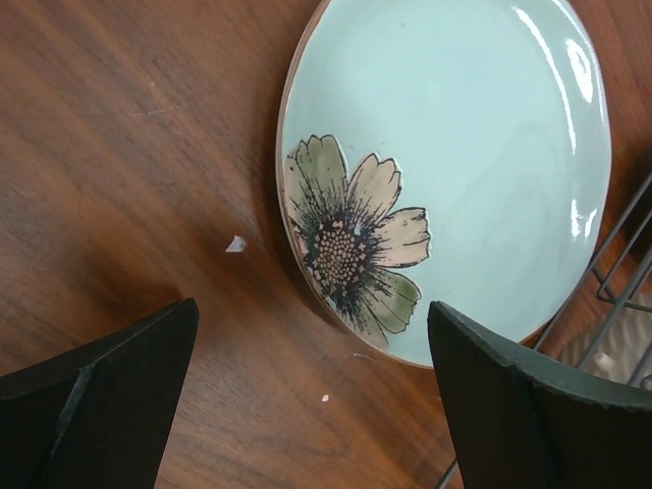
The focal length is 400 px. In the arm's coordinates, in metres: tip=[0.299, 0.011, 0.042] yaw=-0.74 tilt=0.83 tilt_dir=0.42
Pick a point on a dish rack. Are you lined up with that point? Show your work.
Dish rack: pixel (605, 294)
Spot straight below the gripper: (283, 295)
Error right in the picture ≈ 0.234 m
Error up in the picture ≈ -0.021 m
Picture right, in the arm's axes = (cos(yaw), sin(yaw)) = (cos(-0.74), sin(-0.74)) = (0.738, -0.674)
Picture up, in the arm's axes = (-sin(yaw), cos(yaw)) = (0.674, 0.738)
Move = error right × picture right + error up × picture up = 0.234 × (0.738, -0.674) + (-0.021) × (0.674, 0.738) = (0.159, -0.173) m
Target = tip + move = (0.299, 0.011) + (0.159, -0.173) = (0.458, -0.162) m
Length of the move = √(0.159² + (-0.173)²) = 0.235 m
Lined up (within 0.02 m)? 0.235 ≥ 0.02, so no
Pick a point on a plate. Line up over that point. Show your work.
Plate: pixel (444, 142)
Spot straight below the gripper: (283, 295)
Error right in the picture ≈ 0.080 m
Error up in the picture ≈ 0.071 m
Picture right, in the arm's axes = (cos(yaw), sin(yaw)) = (cos(-0.74), sin(-0.74)) = (0.738, -0.674)
Picture up, in the arm's axes = (-sin(yaw), cos(yaw)) = (0.674, 0.738)
Move = error right × picture right + error up × picture up = 0.080 × (0.738, -0.674) + 0.071 × (0.674, 0.738) = (0.107, -0.002) m
Target = tip + move = (0.299, 0.011) + (0.107, -0.002) = (0.406, 0.009) m
Length of the move = √(0.107² + (-0.002)²) = 0.107 m
Already lined up (within 0.02 m)? 0.107 ≥ 0.02, so no
